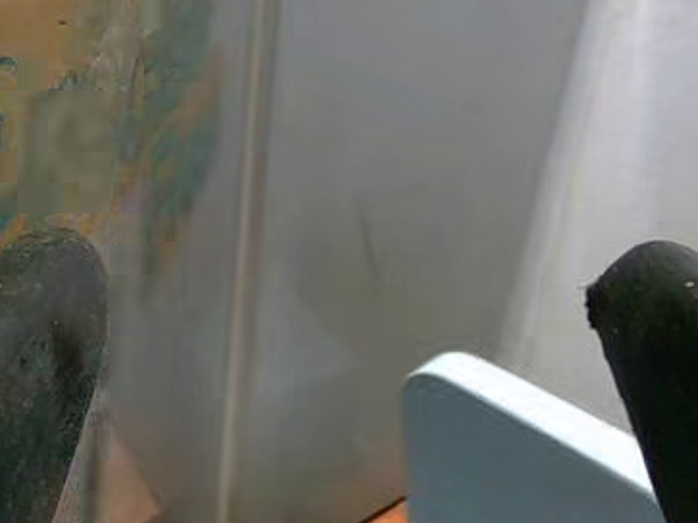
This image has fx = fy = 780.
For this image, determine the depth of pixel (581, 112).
31.9 inches.
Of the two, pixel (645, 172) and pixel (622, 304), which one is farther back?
Pixel (645, 172).
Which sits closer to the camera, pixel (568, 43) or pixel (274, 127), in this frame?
Pixel (274, 127).
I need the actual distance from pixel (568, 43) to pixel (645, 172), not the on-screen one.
6.1 inches.
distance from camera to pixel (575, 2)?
28.5 inches.
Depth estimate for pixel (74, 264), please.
3.4 inches.
